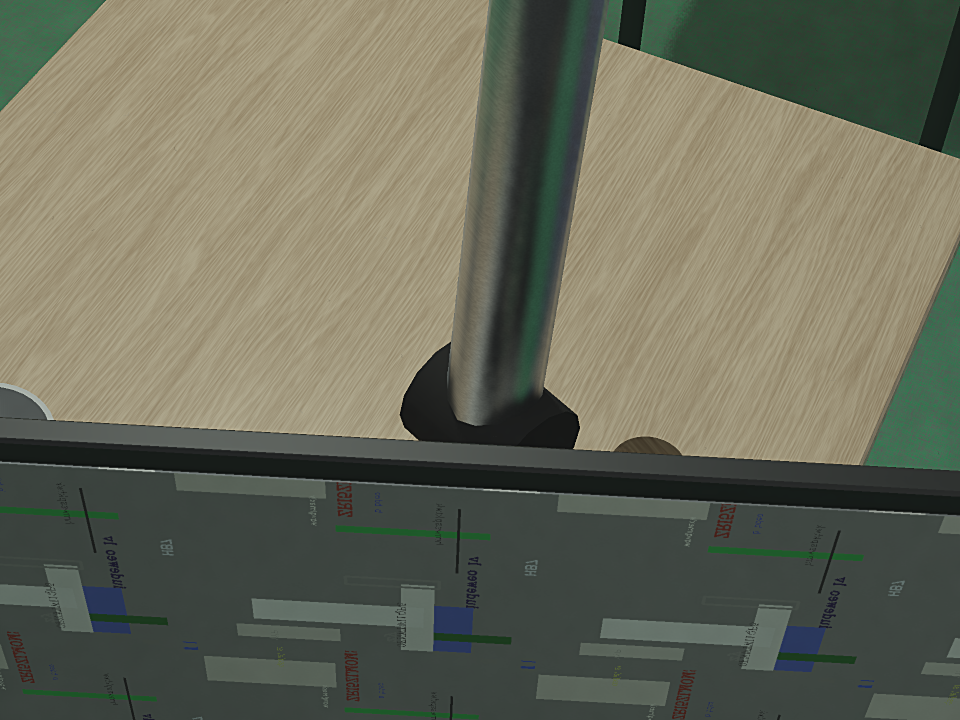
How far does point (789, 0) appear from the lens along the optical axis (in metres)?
2.498

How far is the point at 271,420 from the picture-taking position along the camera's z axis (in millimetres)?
1096

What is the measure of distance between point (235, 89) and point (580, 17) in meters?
0.622

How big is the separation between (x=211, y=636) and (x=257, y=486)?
3.05 inches

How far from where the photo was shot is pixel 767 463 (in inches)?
18.27

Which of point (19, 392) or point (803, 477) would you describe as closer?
point (803, 477)

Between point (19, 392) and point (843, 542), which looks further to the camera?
point (19, 392)

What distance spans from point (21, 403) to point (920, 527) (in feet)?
2.127

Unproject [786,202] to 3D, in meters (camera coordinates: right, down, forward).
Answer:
(0.202, -0.104, 1.224)

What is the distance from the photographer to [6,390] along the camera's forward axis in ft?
3.302

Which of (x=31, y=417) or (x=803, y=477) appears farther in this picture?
(x=31, y=417)

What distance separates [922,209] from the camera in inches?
48.18

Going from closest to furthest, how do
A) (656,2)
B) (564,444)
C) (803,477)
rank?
(803,477)
(564,444)
(656,2)

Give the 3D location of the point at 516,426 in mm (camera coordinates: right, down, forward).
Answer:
(17, 31, 858)

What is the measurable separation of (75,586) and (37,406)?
50.7 centimetres

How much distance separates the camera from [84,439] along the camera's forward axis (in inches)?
18.19

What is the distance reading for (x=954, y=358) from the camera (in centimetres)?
210.9

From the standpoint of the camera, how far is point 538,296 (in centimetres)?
80.2

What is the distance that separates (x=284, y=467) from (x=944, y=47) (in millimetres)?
2136

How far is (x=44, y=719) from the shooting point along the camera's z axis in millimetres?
572

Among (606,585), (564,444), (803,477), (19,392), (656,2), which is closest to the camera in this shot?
(803,477)

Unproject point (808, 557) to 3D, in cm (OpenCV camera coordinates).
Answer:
(8.6, 5.1, 48.4)

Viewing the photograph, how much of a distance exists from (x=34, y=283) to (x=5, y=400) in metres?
0.163
